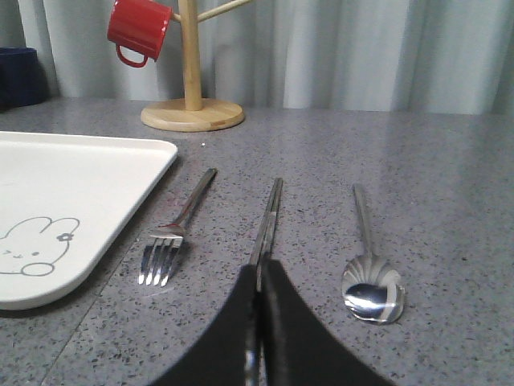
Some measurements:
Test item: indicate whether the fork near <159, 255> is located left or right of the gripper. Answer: Left.
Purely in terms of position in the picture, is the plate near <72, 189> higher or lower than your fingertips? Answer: Higher.
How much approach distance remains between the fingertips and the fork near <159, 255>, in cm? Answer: 13.6 cm.
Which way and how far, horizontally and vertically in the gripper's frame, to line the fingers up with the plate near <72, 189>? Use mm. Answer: 170 mm to the left, 60 mm down.
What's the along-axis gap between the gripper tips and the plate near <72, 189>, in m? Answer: 0.237 m.
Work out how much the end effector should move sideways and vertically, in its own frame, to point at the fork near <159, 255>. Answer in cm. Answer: 6.8 cm to the left, 6.9 cm down.
